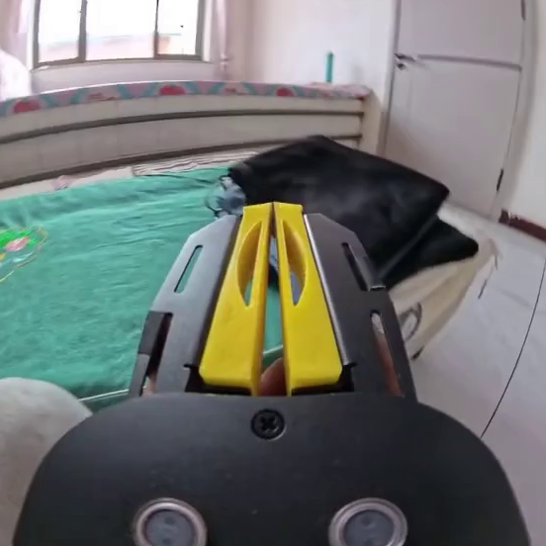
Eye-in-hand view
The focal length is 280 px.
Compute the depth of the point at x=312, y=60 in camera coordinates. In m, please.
Roughly 3.091 m from the viewpoint.
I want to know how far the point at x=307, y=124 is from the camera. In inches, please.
That's 99.6 in.
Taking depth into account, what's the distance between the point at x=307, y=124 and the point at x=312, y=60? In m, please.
roughly 1.532 m
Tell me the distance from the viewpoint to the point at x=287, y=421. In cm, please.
5.3 cm, roughly.
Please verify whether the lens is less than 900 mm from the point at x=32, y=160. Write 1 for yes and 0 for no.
0
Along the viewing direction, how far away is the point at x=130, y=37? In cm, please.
The depth is 294.6 cm.
